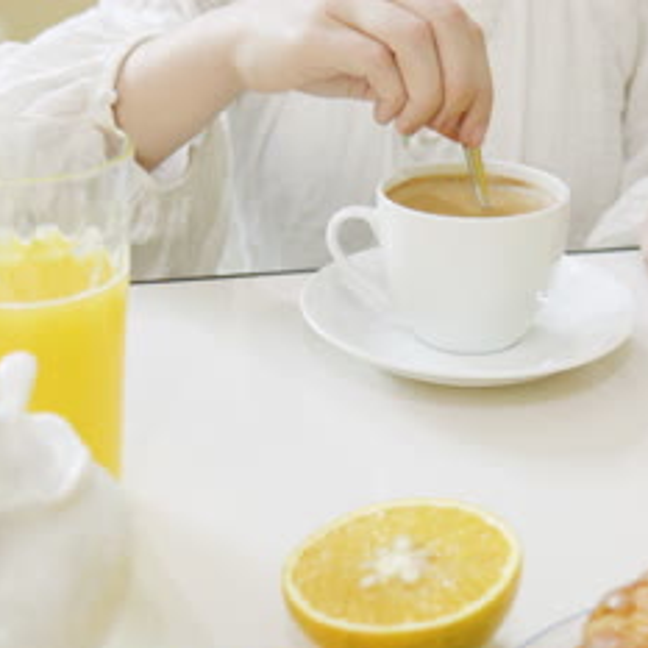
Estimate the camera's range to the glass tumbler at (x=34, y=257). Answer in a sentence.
The depth at the glass tumbler at (x=34, y=257) is 72.3 cm.
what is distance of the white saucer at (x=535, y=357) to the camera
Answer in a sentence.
The range from the camera to the white saucer at (x=535, y=357) is 86.3 cm.
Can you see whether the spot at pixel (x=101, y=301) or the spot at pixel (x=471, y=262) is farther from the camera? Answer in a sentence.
Of the spot at pixel (x=101, y=301) and the spot at pixel (x=471, y=262), the one sitting further away is the spot at pixel (x=471, y=262).
